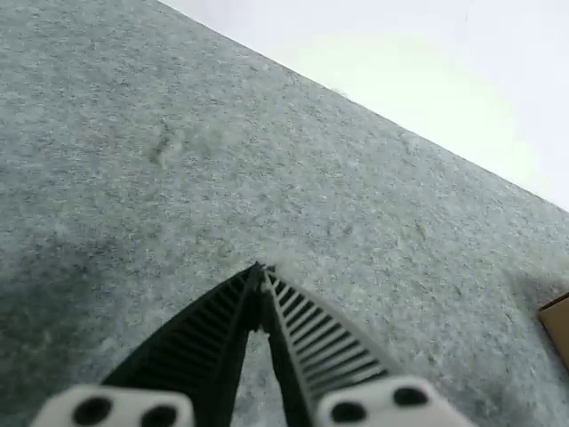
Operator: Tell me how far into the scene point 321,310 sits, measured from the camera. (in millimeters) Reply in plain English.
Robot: Looks like 107 mm.
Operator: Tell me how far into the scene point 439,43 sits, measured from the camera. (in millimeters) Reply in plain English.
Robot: Looks like 388 mm.
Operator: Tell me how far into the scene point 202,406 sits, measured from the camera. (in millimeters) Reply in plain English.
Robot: Looks like 77 mm.
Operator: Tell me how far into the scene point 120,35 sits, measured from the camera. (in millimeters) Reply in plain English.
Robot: Looks like 343 mm.
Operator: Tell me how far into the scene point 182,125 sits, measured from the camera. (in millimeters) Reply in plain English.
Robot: Looks like 299 mm.
